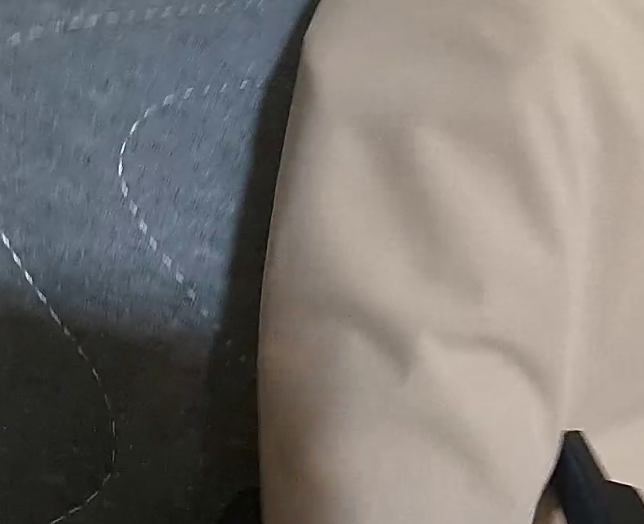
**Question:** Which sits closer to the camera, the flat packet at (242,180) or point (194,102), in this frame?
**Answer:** no flat packet in this image

**Question:** Distance of point (477,333) from the lens?
**Answer:** 9.1 centimetres

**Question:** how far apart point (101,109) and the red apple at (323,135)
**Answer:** no red apple visible

